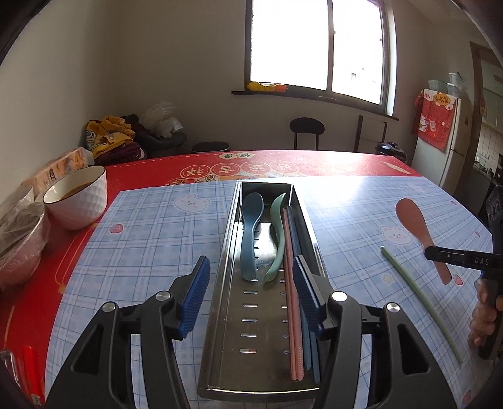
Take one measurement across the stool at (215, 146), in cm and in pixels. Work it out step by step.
True span ≈ 22.7 cm
Edge pixels: (191, 148), (229, 145)
Span in pixels = sqrt((229 - 191)^2 + (148 - 145)^2) = 38 px
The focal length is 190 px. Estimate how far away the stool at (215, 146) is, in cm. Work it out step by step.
Depth = focal length * true span / span in pixels = 190 * 22.7 / 38 = 113.5 cm
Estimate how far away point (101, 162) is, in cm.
54.8
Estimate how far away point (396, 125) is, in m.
1.349
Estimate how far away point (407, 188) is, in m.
0.415
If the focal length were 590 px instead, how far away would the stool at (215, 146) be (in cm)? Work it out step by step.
Depth = focal length * true span / span in pixels = 590 * 22.7 / 38 = 352.4 cm
